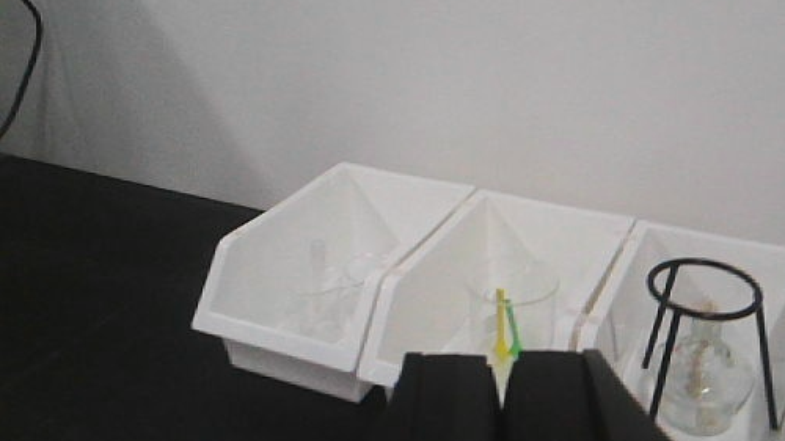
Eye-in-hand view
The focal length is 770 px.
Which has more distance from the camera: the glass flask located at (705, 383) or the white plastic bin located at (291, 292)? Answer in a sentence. In this photo, of the white plastic bin located at (291, 292) and the glass flask located at (705, 383), the more distant one is the white plastic bin.
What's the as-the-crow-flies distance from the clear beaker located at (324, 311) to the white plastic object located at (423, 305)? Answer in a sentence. The actual distance between the clear beaker located at (324, 311) and the white plastic object located at (423, 305) is close to 13.7 cm.
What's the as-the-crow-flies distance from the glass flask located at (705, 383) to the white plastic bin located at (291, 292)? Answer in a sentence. The vector from the glass flask located at (705, 383) to the white plastic bin located at (291, 292) has a length of 37.5 cm.
